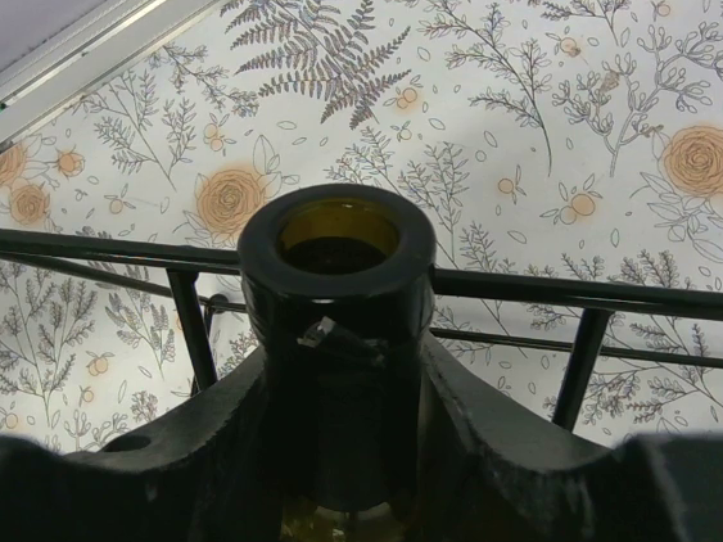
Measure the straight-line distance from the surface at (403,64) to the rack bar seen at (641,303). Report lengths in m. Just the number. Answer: 0.268
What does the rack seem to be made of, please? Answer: Black-coated metal
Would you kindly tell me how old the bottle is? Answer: I'm sorry, but the bottle's age can't be told from this photo.
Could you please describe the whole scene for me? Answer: A dark glass bottle stands upright near the middle of the view, with its open mouth towards the camera and black rack bars running behind it. Beneath is a pale surface printed with orange roses, ferns and leafy sprigs. Dark, blurry gripper parts fill the bottom edge, and a white strip crosses the top left corner.
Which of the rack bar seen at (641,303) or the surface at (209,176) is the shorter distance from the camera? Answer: rack bar seen at (641,303)
